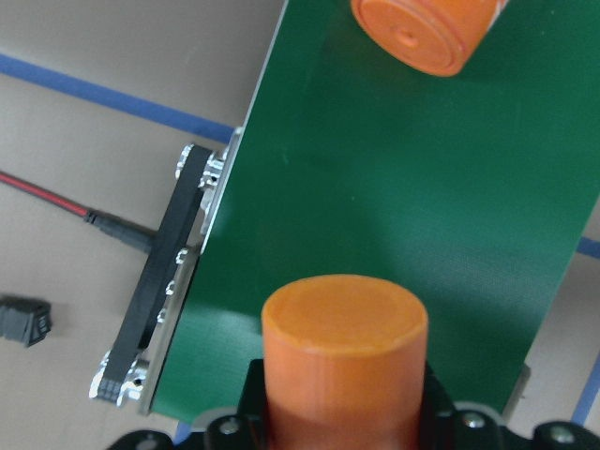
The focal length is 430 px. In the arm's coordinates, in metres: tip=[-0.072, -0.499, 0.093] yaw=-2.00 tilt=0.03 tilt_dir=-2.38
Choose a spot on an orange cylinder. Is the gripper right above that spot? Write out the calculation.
Orange cylinder: at (344, 337)
Going straight down, the gripper lands at: (336, 382)
Error right in the image ≈ 0.000 m
Error up in the image ≈ 0.029 m
Image right, in the arm's axes = (cos(yaw), sin(yaw)) = (cos(-2.00), sin(-2.00)) = (-0.416, -0.909)
Image up, in the arm's axes = (-sin(yaw), cos(yaw)) = (0.909, -0.416)
Move = error right × image right + error up × image up = 0.000 × (-0.416, -0.909) + 0.029 × (0.909, -0.416) = (0.026, -0.012) m
Goal = tip + move = (-0.072, -0.499) + (0.026, -0.012) = (-0.046, -0.511) m
Distance to move = √(0.026² + (-0.012)²) = 0.029 m
Lined up (within 0.02 m)? 0.029 ≥ 0.02, so no
